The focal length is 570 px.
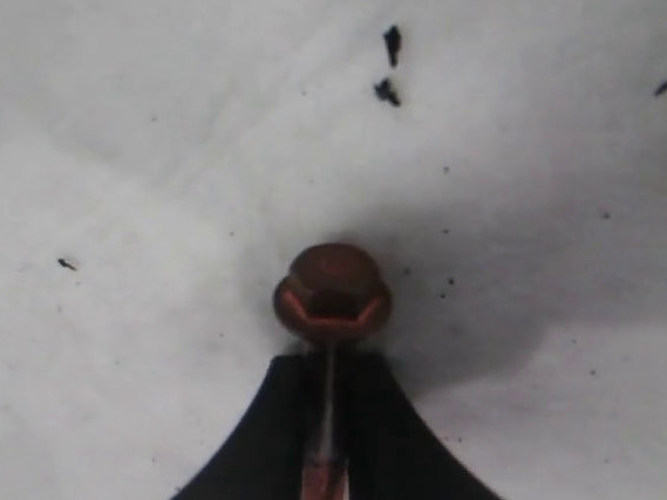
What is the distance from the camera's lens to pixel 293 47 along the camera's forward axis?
8.9 cm

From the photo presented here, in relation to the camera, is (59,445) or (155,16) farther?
(59,445)

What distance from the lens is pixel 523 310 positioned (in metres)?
0.10

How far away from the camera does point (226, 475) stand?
7.3cm

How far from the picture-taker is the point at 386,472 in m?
0.07

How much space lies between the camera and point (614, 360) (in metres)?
0.10

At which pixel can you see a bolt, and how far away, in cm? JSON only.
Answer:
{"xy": [331, 292], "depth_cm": 9.2}

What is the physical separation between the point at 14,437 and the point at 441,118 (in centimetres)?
14.0

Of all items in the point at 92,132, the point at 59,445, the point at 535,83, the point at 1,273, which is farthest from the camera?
the point at 59,445

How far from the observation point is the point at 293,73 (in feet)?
0.30

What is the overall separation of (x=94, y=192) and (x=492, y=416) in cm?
8.8

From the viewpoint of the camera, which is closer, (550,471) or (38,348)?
(550,471)

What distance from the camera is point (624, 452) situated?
0.11 metres

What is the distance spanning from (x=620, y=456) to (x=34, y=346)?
127 mm

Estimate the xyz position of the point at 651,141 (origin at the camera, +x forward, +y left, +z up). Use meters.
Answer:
(0.082, -0.045, 0.015)

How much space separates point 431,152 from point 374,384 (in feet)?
0.13

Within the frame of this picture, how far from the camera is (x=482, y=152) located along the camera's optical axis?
0.291 feet

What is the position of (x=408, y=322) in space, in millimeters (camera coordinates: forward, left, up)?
(107, -14, -13)
